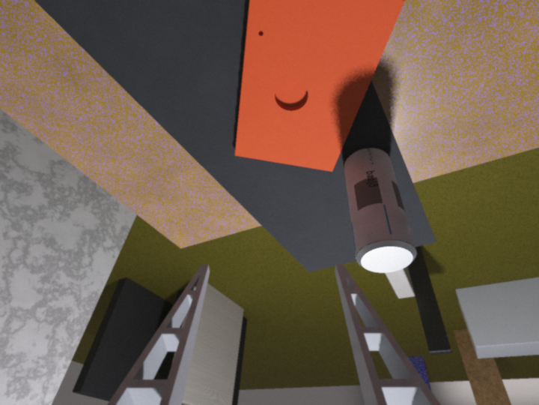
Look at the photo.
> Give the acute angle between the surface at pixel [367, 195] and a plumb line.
around 0 deg
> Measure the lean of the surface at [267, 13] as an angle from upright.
around 90 deg
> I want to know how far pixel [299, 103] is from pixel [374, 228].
around 14 cm
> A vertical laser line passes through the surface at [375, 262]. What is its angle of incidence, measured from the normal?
around 0 deg
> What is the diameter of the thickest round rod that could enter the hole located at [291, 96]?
around 3 cm
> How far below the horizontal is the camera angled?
around 41 deg
